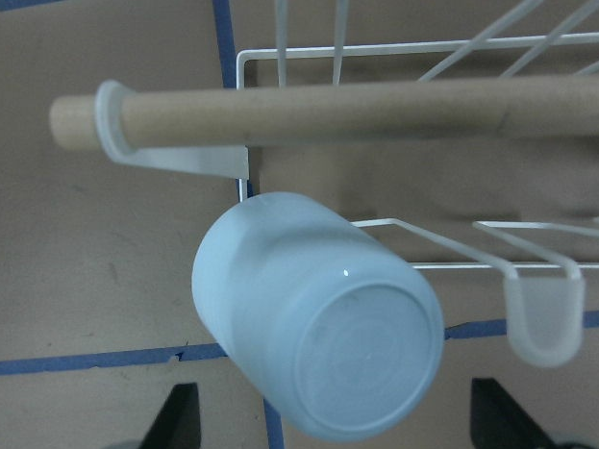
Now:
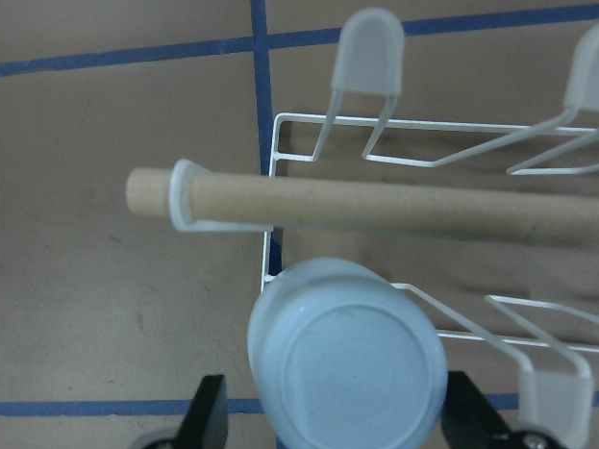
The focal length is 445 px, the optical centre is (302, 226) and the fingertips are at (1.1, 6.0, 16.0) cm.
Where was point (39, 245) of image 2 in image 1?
[2, 201]
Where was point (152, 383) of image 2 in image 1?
[132, 333]
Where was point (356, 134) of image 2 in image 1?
[325, 66]
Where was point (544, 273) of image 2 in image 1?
[535, 193]
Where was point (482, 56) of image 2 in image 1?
out of view
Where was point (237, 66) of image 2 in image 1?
[193, 2]
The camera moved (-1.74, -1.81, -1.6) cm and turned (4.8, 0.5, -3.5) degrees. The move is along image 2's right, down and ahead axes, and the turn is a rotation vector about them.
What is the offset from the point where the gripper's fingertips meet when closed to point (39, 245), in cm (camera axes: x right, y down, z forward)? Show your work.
In image 1: (2, 201)
Lens distortion: small
Without the rotation = (2, 201) rotated by (-4.8, -0.5, 3.5) degrees = (-2, 220)
Parallax in x = -2 - 39 = -41 px
Pixels from centre = -2 - 302 = -304 px
Depth = (focal length · move right - pixels from centre · move ahead) / parallax = (445 · (-1.74) - (-304) · (-1.6)) / (-41) = (-774.3 - 486.4) / (-41) = -1260.7 / (-41) = 30.7 cm
Right of the camera = (x - centre x) · depth / focal length = (39 - 302) · 30.7 / 445 = -18.1 cm
Down from the camera = (y - centre y) · depth / focal length = (245 - 226) · 30.7 / 445 = 1.3 cm
From the fingertips = (right, down, depth) - fingertips = (-18.1, 1.3, 30.7) - (1.1, 6.0, 16.0) = (-19.2, -4.7, 14.7) cm
Between the fingers? no
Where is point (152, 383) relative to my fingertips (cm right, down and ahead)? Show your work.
In image 1: (132, 333)
Lens distortion: small
Without the rotation = (132, 333) rotated by (-4.8, -0.5, 3.5) degrees = (116, 363)
Parallax in x = 116 - 152 = -36 px
Pixels from centre = 116 - 302 = -186 px
Depth = (focal length · move right - pixels from centre · move ahead) / parallax = (445 · (-1.74) - (-186) · (-1.6)) / (-36) = (-774.3 - 297.6) / (-36) = -1071.9 / (-36) = 29.8 cm
Right of the camera = (x - centre x) · depth / focal length = (152 - 302) · 29.8 / 445 = -10.0 cm
Down from the camera = (y - centre y) · depth / focal length = (383 - 226) · 29.8 / 445 = 10.5 cm
From the fingertips = (right, down, depth) - fingertips = (-10.0, 10.5, 29.8) - (1.1, 6.0, 16.0) = (-11.1, 4.5, 13.8) cm
Between the fingers? no
